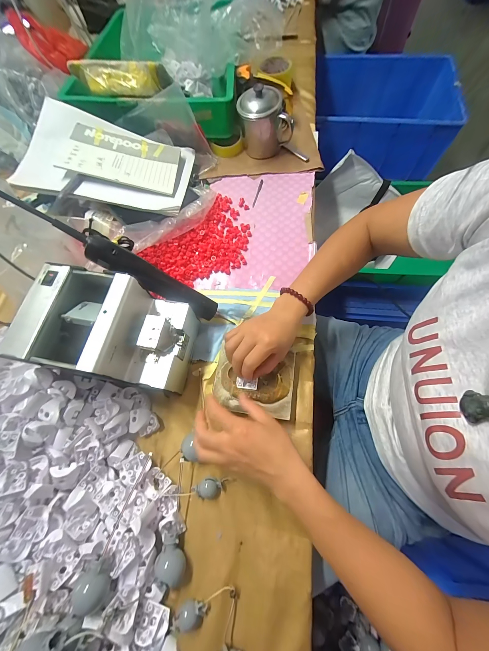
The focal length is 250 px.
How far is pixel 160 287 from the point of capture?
14.85 inches

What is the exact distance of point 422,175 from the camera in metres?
1.083

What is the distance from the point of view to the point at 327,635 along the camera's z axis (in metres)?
0.527

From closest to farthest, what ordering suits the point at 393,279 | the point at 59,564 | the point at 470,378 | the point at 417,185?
the point at 470,378
the point at 59,564
the point at 393,279
the point at 417,185

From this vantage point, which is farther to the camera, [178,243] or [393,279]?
[393,279]

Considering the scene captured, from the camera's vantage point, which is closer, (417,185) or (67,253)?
(67,253)

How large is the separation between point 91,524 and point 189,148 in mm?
730

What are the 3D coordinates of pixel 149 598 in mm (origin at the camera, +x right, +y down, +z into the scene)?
(-114, 327, 297)

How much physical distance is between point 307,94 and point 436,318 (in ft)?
2.904

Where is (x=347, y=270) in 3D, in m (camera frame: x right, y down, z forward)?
(0.160, -0.085, 0.384)

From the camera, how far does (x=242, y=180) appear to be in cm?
58.0

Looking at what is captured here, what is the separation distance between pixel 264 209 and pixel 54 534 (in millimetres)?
620

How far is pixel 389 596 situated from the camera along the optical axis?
0.221 meters

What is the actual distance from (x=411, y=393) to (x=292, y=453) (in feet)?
0.471

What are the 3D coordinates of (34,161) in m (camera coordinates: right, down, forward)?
(-0.406, -0.318, 0.480)

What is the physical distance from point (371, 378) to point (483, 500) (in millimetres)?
218

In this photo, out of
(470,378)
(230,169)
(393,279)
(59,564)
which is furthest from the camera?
(393,279)

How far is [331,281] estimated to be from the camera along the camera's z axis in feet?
1.252

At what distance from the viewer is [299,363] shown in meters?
0.402

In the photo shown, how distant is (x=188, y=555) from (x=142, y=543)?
6.1cm

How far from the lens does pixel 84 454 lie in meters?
0.332

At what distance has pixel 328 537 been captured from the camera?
24.5 centimetres

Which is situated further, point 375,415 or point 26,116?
point 26,116
